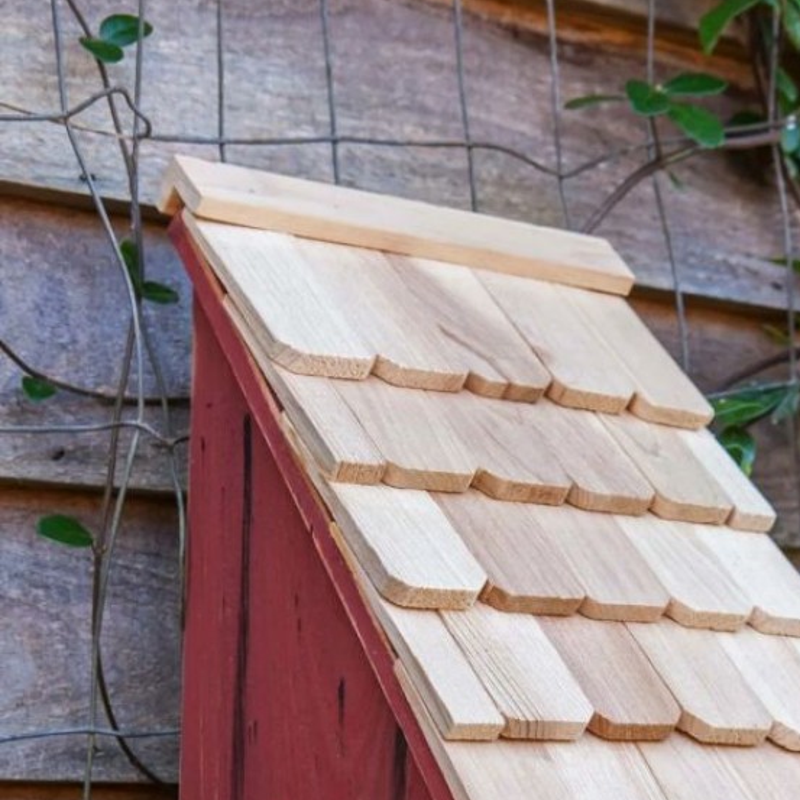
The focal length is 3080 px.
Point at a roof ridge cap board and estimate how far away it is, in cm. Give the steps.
Position in the image: (389, 226)
Endpoints: (165, 181), (630, 271)
Apparent span = sqrt((630 - 165)^2 + (271 - 181)^2) = 474 px
True span ≈ 14.4 cm
Distance = focal length * true span / apparent span = 3080 * 14.4 / 474 = 93.6 cm
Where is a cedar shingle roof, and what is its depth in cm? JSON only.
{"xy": [553, 543], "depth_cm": 88.2}
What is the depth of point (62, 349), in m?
0.97
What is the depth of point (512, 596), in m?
0.85
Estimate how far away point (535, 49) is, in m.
1.09
